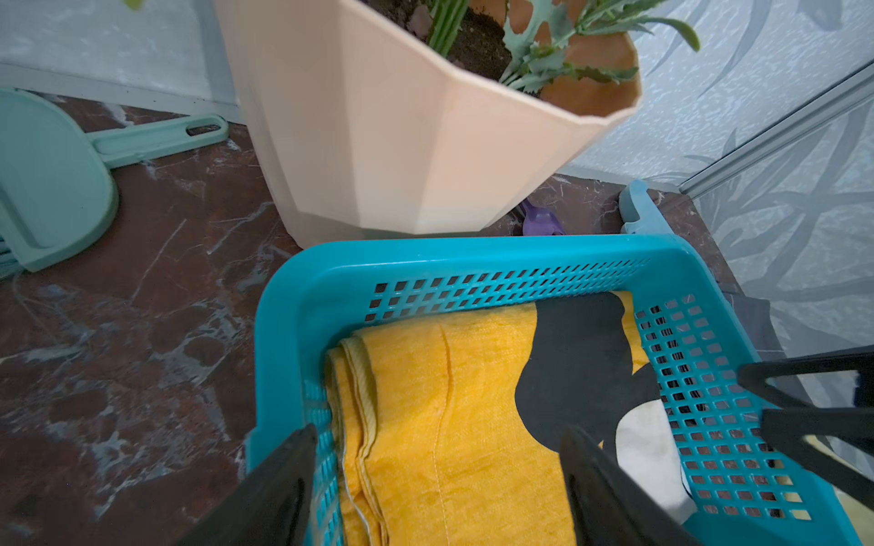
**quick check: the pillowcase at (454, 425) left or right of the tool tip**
Right.

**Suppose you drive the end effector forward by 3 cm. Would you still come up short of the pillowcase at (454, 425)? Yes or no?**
Yes.

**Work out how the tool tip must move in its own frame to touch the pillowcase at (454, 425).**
1.2 cm to the right, 7.8 cm down, 6.7 cm forward.

